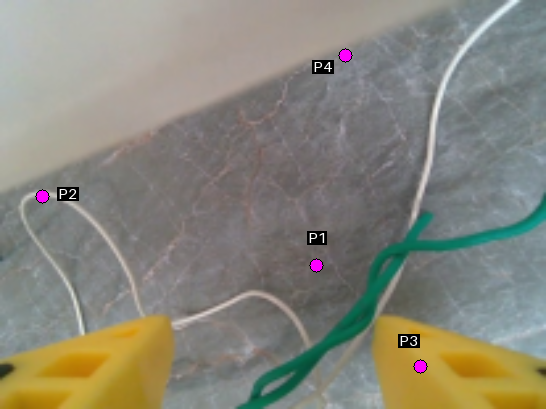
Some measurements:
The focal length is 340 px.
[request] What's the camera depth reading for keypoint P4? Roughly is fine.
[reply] Depth: 4 inches.
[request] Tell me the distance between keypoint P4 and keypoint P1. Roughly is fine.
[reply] Somewhere around 3 inches.
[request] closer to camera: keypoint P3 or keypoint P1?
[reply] Pretty sure it's keypoint P3.
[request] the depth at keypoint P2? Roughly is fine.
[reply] I'd say 6 inches.
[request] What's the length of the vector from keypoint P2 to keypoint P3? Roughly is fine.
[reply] Best guess: 7 inches.
